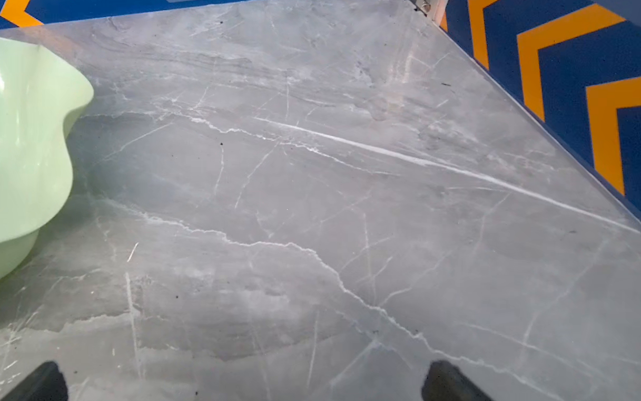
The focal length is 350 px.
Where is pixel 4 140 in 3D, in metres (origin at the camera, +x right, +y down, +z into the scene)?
(-0.215, -0.038, 0.202)

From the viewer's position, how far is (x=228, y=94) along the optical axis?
0.277 meters

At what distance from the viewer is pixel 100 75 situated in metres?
0.278

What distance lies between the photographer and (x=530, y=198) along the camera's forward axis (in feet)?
0.789

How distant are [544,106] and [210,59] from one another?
30.3 cm

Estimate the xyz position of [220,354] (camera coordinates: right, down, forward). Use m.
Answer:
(-0.047, 0.066, 0.161)

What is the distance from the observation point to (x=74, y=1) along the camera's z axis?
34.5 centimetres

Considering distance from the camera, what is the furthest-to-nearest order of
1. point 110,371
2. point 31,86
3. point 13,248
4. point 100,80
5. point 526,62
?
1. point 526,62
2. point 100,80
3. point 31,86
4. point 110,371
5. point 13,248

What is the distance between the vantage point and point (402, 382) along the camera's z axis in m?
0.167

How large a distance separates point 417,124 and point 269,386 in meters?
0.195

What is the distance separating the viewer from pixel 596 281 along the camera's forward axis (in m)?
0.211

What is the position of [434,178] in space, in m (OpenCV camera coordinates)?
(0.069, -0.014, 0.243)

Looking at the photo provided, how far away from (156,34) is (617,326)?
38.8 cm

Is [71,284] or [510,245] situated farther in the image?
[510,245]

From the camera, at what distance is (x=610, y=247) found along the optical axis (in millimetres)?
225

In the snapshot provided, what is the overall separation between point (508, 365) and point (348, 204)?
0.329ft

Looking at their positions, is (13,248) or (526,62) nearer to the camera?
(13,248)

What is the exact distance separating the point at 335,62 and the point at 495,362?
236 mm

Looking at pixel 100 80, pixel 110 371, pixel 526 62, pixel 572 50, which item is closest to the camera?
pixel 110 371

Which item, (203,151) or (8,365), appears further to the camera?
(203,151)

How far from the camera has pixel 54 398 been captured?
78 mm

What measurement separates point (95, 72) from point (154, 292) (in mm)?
218

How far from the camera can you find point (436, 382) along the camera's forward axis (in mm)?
103
